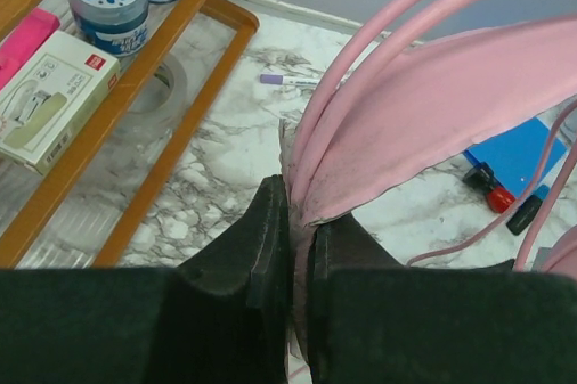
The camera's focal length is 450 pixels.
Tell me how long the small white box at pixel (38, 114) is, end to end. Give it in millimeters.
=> 112
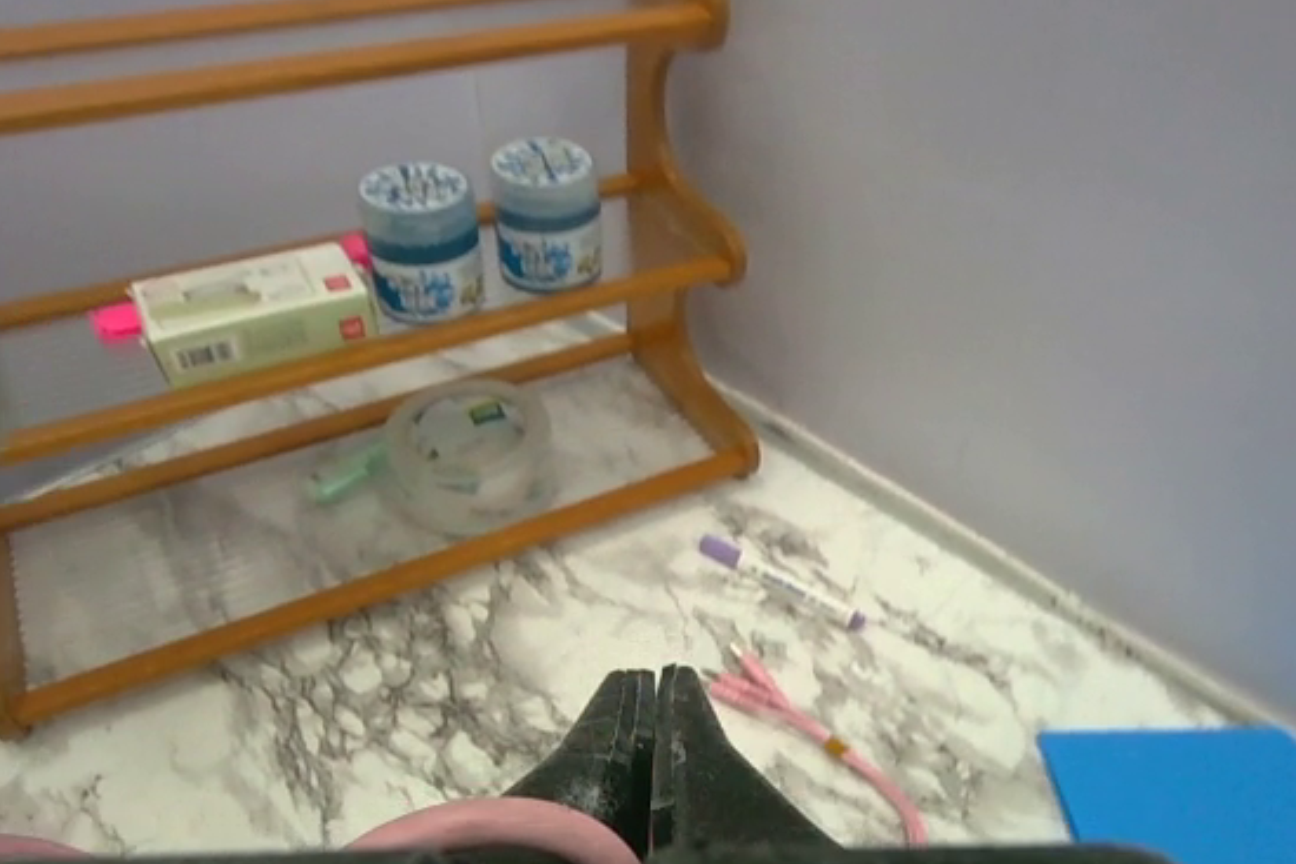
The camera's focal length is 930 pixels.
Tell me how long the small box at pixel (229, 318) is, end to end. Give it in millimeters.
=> 112
